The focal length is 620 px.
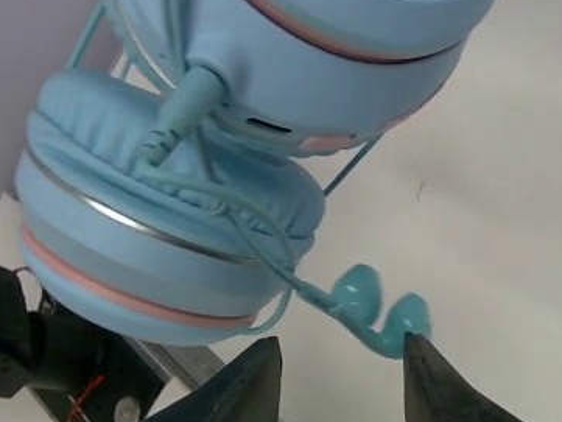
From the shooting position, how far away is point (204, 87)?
4.30 inches

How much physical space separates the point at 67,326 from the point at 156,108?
0.435 m

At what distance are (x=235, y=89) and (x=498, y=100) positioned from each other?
1.056 ft

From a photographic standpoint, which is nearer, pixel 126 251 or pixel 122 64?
pixel 126 251

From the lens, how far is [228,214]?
14.2 cm

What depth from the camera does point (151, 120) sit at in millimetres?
137

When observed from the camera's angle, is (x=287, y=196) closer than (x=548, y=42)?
Yes

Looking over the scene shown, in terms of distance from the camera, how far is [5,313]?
47.4 centimetres

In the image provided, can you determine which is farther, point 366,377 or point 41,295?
point 41,295

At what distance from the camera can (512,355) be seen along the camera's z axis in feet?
1.080

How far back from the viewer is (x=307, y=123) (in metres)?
0.117

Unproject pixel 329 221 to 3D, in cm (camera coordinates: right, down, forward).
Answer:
(3.6, 0.8, 44.9)

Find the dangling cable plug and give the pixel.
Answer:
(363, 299)

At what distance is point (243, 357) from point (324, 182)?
339 millimetres

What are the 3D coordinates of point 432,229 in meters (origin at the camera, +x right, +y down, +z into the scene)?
(0.098, 0.012, 0.391)

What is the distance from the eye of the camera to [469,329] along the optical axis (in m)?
0.352

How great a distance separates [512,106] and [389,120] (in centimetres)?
29.2

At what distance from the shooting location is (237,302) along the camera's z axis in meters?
0.150
